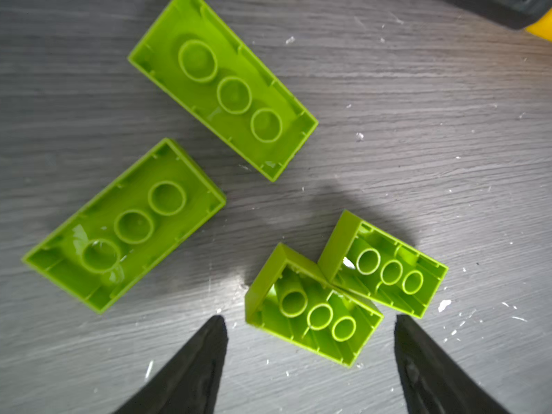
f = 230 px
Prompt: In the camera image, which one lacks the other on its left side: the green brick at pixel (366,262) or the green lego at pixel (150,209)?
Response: the green lego

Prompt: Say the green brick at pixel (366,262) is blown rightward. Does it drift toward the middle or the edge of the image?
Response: the edge

